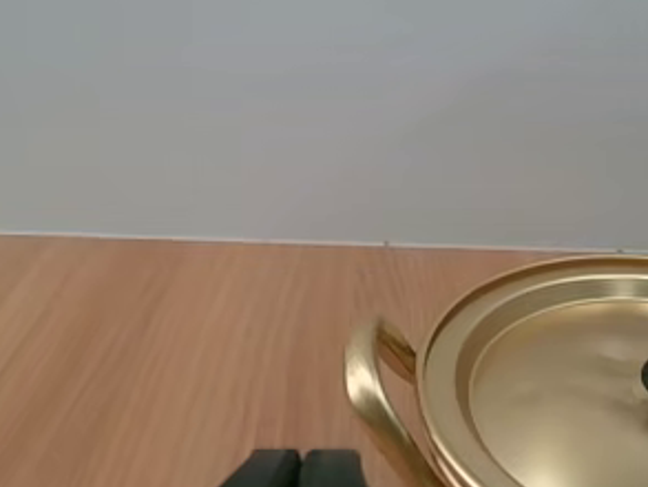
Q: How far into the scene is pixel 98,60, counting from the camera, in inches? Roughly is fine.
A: Approx. 19 inches
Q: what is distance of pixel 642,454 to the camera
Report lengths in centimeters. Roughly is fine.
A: Approx. 24 centimeters
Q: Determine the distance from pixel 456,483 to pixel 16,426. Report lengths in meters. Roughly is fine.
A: Approx. 0.21 meters
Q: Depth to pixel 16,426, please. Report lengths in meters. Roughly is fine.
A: Approx. 0.37 meters
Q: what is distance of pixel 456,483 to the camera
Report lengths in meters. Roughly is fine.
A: Approx. 0.24 meters
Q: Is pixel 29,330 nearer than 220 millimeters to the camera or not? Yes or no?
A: No
